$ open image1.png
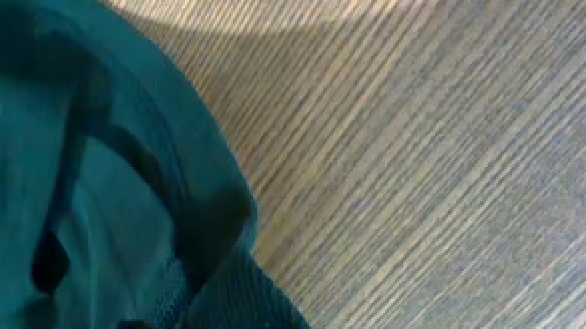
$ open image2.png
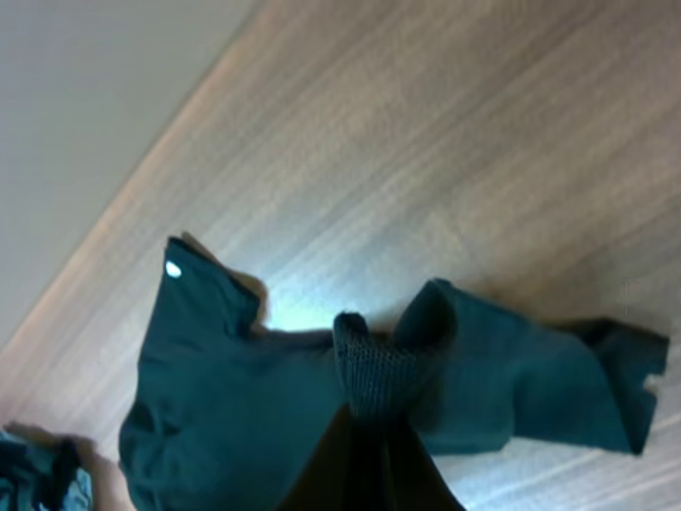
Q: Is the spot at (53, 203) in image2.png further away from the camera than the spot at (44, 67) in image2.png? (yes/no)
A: yes
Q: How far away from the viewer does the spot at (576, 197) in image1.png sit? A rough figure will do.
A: 21 centimetres
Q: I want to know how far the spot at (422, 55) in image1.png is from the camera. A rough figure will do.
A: 22 centimetres
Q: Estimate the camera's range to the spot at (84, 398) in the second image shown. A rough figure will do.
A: 66 centimetres
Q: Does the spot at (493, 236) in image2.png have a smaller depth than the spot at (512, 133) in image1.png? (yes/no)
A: no
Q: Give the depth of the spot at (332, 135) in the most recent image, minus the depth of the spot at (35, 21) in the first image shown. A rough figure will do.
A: 18 centimetres
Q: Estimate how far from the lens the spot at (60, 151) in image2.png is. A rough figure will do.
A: 50 centimetres
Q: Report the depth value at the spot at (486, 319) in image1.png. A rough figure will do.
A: 21 centimetres
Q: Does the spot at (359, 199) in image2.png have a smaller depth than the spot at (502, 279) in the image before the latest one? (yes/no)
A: no
